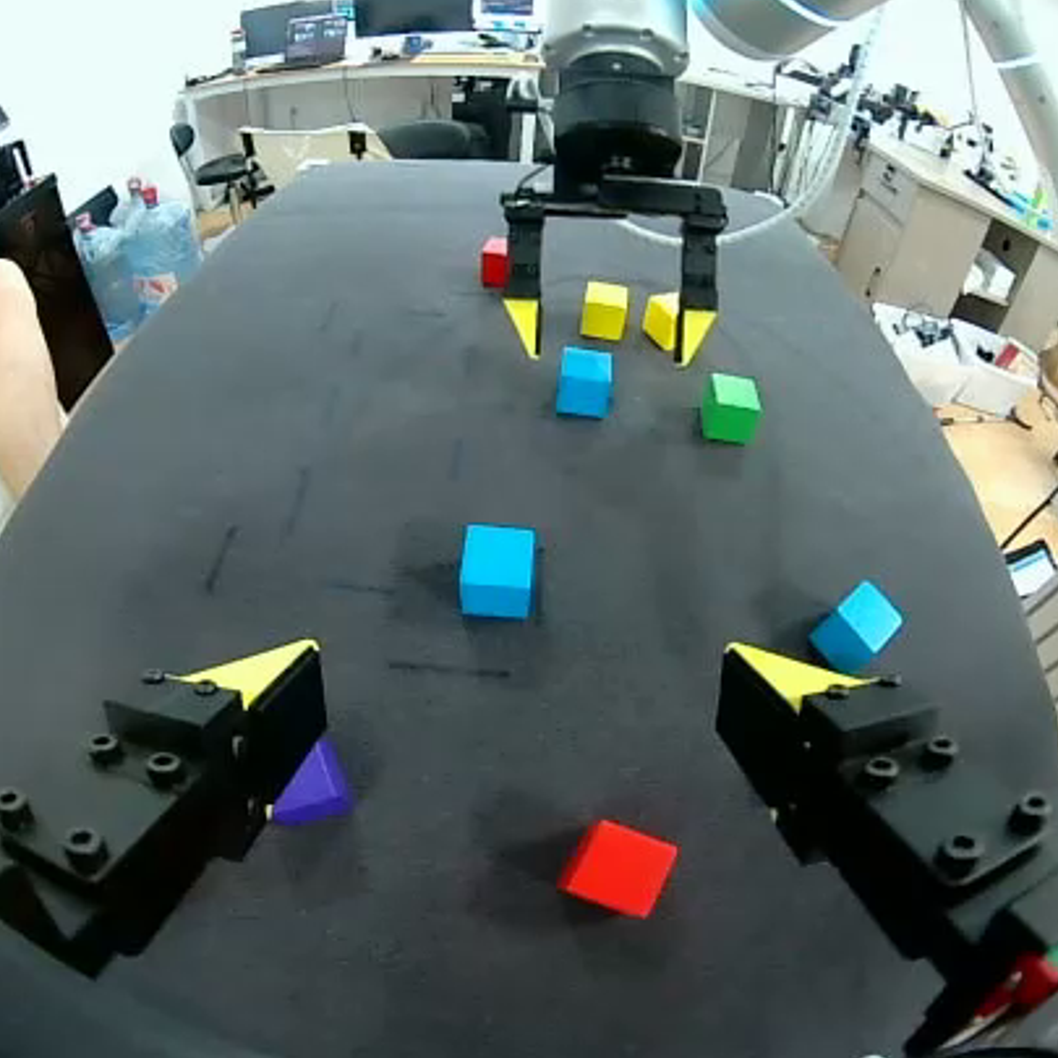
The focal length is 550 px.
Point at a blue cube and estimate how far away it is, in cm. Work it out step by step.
Position in the image: (497, 568)
Opposite edges: (493, 614), (500, 526)
Span in the image = √((500 - 493)² + (614 - 526)²) = 88 px
Physical span ≈ 4.0 cm
Depth = focal length · physical span / span in the image = 550 · 4.0 / 88 = 25.0 cm
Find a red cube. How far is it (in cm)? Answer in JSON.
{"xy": [617, 868], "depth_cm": 14.6}
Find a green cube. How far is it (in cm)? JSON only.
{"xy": [735, 400], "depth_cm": 31.4}
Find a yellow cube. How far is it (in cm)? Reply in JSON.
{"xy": [607, 301], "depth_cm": 38.1}
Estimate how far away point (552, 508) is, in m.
0.290
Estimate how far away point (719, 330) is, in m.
0.423
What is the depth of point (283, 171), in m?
1.309
